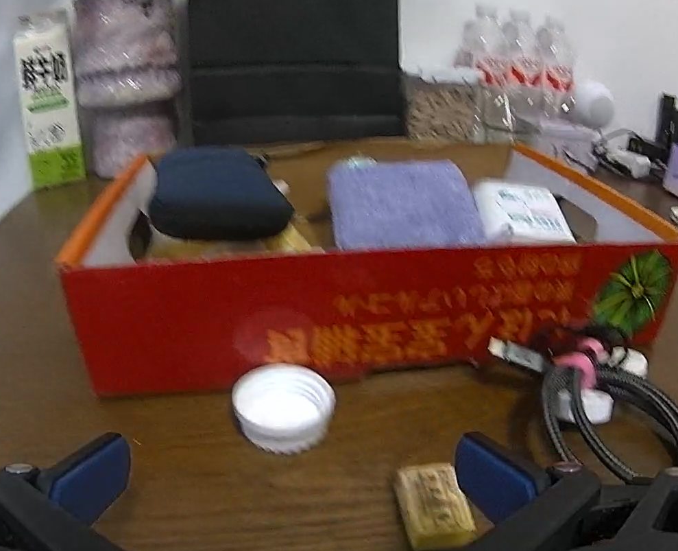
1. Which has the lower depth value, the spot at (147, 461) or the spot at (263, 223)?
The spot at (147, 461).
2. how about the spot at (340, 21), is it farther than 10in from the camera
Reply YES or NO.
YES.
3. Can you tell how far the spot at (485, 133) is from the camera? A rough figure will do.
Approx. 26in.
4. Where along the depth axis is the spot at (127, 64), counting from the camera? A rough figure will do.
Approx. 21in.
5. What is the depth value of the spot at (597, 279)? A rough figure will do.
Approx. 10in.
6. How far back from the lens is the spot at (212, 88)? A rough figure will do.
Approx. 23in.
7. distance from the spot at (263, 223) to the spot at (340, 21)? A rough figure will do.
Approx. 17in.
